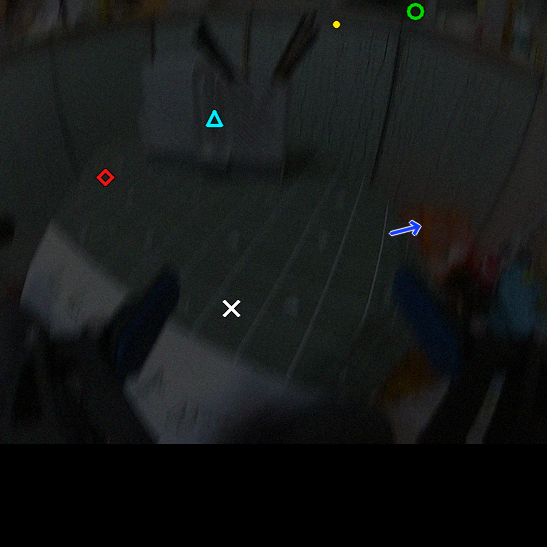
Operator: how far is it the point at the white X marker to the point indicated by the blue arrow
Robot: about 57.2 cm
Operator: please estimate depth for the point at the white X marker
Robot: about 25.0 cm
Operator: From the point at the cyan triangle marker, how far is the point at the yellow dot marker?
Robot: about 49.2 cm
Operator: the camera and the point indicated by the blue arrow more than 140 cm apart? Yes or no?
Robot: no
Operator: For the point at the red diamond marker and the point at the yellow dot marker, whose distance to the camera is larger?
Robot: the point at the yellow dot marker
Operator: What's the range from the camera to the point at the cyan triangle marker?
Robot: about 35.8 cm
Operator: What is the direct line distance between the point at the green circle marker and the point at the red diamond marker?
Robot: about 113.2 cm
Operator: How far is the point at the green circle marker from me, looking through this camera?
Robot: about 65.6 cm
